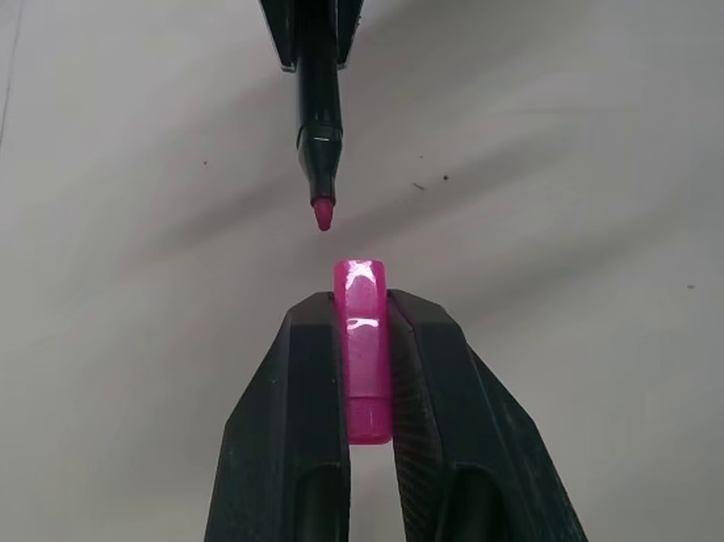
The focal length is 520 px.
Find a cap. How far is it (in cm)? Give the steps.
Location: (360, 345)
Endpoints: (357, 260), (375, 444)
Apparent size = sqrt((375 - 357)^2 + (444 - 260)^2) = 185 px
Actual size ≈ 3.3 cm
Distance from the camera = focal length * actual size / apparent size = 520 * 3.3 / 185 = 9.3 cm
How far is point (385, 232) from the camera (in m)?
0.185
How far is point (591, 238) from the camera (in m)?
0.155
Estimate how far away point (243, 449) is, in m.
0.064
